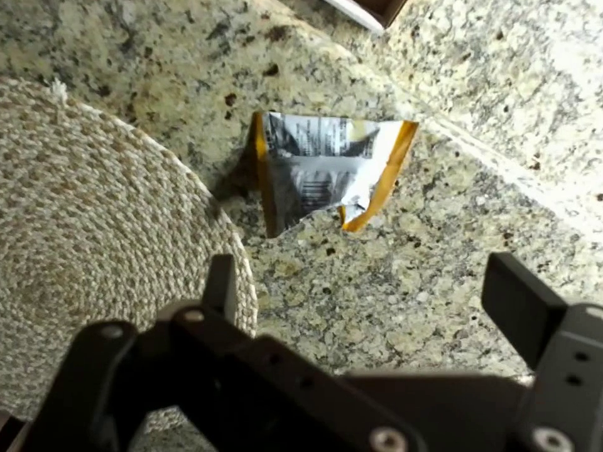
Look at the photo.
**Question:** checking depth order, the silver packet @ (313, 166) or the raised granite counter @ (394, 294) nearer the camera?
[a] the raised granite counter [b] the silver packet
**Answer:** [b] the silver packet

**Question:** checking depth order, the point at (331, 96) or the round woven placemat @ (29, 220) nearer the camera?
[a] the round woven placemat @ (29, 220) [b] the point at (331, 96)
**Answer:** [b] the point at (331, 96)

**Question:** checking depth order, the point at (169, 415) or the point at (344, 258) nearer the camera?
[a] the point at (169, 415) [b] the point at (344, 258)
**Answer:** [b] the point at (344, 258)

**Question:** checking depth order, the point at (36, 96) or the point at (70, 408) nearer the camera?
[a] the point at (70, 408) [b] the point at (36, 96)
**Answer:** [a] the point at (70, 408)

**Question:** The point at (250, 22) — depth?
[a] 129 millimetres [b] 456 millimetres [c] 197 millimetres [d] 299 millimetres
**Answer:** [d] 299 millimetres

